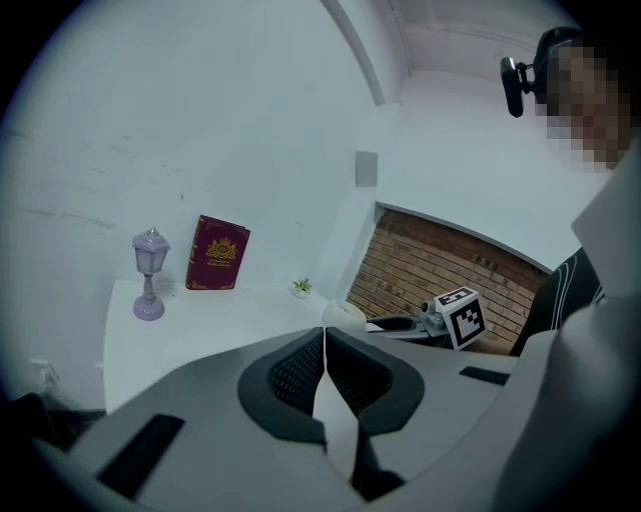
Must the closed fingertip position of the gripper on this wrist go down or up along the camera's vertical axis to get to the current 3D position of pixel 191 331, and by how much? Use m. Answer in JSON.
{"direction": "down", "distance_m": 0.118}

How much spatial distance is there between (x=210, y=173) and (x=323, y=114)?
0.546m

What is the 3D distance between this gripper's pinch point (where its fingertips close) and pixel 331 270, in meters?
0.860

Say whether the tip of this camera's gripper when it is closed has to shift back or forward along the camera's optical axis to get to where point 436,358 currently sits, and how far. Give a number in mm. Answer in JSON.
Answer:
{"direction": "back", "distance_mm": 61}

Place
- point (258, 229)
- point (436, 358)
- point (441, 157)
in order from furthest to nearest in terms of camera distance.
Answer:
point (441, 157), point (258, 229), point (436, 358)

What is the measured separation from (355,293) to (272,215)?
806 mm

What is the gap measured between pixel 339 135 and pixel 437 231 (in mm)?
834

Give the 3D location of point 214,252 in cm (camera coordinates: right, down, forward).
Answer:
(-31.6, -0.4, 39.6)

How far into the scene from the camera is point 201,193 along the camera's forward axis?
1.114ft

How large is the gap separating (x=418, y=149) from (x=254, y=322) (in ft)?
4.270

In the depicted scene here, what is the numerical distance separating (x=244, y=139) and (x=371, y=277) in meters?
1.027

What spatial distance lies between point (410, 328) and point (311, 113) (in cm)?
78.1

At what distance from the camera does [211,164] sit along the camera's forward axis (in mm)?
328

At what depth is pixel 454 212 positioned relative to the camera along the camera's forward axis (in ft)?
2.243

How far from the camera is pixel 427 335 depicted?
0.554ft

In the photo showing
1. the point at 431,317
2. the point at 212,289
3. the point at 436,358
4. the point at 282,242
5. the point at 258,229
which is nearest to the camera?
the point at 436,358

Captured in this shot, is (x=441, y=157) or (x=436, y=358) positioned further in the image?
(x=441, y=157)

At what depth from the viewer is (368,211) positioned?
0.918 metres

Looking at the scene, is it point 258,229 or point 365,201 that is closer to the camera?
point 258,229

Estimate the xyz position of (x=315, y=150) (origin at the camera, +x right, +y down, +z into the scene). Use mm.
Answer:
(-24, -463, 598)

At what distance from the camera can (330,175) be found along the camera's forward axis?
2.404 feet

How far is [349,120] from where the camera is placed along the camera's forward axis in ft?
2.202

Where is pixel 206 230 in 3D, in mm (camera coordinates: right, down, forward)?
(-316, -65, 357)

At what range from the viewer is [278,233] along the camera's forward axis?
2.034ft

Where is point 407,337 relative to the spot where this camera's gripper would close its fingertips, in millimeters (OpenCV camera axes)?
(108, 61, 64)

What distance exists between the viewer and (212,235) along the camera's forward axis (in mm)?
375
